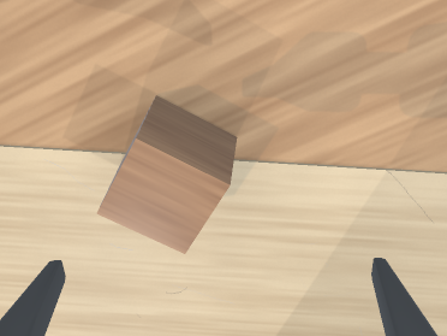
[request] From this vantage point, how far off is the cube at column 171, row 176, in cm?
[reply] 21.0 cm
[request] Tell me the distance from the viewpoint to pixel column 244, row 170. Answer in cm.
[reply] 25.0 cm
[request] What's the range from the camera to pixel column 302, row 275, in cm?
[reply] 27.8 cm
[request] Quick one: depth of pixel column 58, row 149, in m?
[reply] 0.253 m
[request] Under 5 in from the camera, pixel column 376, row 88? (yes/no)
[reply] no
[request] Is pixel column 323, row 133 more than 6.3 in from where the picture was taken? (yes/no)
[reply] yes
